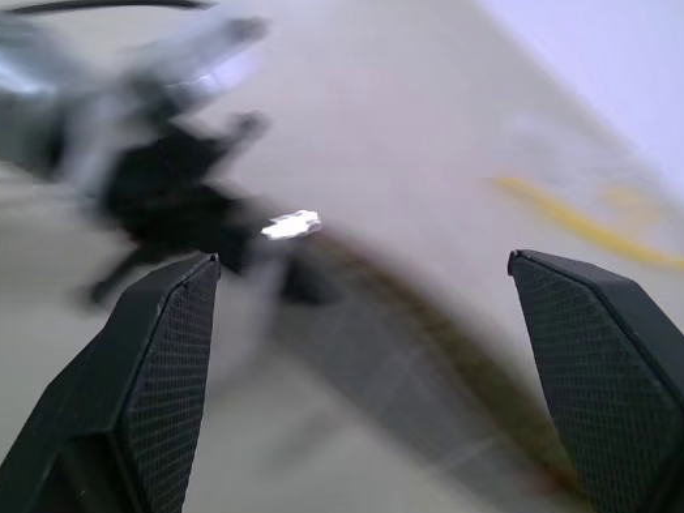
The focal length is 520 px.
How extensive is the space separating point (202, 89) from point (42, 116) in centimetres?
6.8

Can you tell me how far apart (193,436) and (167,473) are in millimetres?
14

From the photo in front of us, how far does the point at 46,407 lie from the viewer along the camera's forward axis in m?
0.060

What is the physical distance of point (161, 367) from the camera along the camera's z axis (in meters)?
0.069

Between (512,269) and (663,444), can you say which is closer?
(663,444)

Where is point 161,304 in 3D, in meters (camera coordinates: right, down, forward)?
(-0.026, 0.007, 0.073)

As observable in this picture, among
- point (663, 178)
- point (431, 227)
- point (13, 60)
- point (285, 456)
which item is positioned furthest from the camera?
point (663, 178)

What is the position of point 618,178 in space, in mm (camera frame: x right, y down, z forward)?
(331, -95, 627)

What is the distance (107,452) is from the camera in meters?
0.058

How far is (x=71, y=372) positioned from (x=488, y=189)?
0.500 meters

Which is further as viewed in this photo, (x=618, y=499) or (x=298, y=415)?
(x=298, y=415)

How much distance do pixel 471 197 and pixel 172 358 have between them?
0.464 meters

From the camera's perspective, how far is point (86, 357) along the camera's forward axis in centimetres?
6.6

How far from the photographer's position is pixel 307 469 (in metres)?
0.277

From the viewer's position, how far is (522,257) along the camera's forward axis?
10.2cm

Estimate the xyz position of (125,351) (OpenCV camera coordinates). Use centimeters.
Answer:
(-2.8, 1.2, 6.5)

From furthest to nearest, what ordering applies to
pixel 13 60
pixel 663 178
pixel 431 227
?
1. pixel 663 178
2. pixel 431 227
3. pixel 13 60

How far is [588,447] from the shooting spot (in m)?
0.078

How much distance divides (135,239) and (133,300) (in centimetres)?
17.3

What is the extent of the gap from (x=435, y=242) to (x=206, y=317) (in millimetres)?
361

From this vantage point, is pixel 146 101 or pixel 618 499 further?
pixel 146 101

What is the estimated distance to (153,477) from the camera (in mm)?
65

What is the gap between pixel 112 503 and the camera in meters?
0.062
